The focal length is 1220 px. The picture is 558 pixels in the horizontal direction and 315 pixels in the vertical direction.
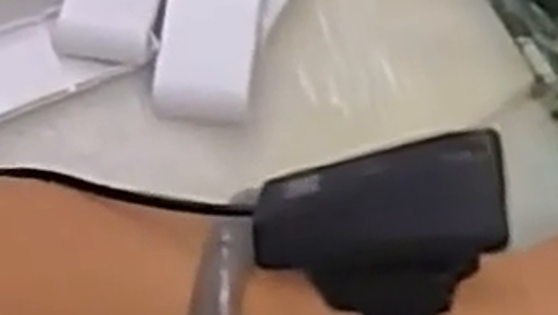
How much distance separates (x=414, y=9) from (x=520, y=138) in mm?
69

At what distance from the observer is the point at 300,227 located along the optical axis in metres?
0.341

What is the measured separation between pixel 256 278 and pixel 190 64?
0.141 meters

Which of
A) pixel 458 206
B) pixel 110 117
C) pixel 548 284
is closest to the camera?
pixel 458 206

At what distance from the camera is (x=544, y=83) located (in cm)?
50.8

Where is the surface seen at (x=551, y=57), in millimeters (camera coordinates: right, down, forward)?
(114, -42, 522)

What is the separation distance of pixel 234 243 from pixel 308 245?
3.4cm

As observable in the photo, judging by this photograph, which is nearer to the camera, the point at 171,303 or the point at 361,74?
the point at 171,303

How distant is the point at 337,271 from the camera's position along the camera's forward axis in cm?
34.5

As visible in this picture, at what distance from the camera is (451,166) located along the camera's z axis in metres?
0.337

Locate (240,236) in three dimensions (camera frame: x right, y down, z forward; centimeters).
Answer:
(-1.2, 2.4, 36.7)

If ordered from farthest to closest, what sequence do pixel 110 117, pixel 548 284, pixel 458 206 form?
pixel 110 117 → pixel 548 284 → pixel 458 206

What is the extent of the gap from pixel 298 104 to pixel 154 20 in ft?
0.221

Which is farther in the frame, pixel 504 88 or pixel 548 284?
pixel 504 88

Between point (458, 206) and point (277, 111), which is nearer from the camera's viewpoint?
point (458, 206)

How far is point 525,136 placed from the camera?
0.494 meters

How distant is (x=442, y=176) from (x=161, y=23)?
0.184 meters

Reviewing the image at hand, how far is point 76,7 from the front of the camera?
489mm

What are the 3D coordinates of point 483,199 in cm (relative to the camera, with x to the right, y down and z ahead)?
(5.5, 1.1, 33.4)

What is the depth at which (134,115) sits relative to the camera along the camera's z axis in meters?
0.483

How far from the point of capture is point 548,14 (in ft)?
1.738

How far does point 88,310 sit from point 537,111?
0.718 ft

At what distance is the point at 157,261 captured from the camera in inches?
14.51
